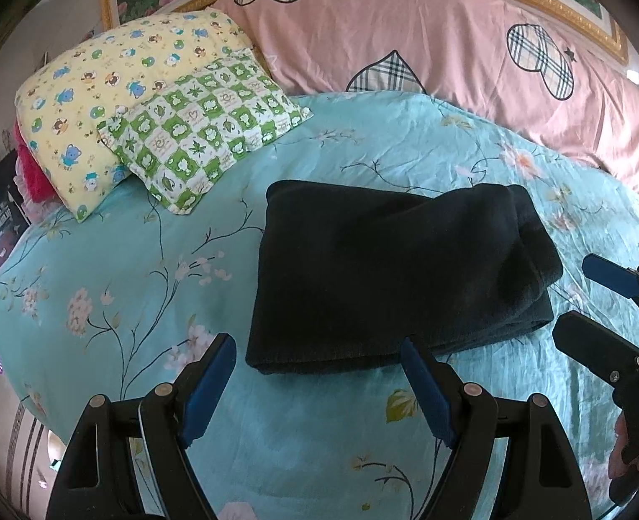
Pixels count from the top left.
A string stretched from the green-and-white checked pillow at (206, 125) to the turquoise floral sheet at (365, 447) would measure 17.8 inches.
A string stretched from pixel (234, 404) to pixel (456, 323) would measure 6.4 inches.
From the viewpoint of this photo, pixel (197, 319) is 8.2 inches away.
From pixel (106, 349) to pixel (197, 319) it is 4.6 inches.
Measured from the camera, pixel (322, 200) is 7.8 inches away.
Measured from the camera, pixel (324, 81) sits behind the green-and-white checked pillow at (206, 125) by 5.0 inches.
